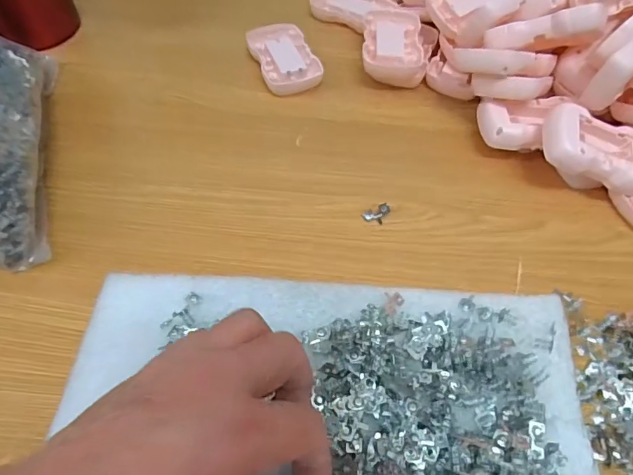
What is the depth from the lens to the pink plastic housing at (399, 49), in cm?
44.4
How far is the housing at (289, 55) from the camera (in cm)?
44.4
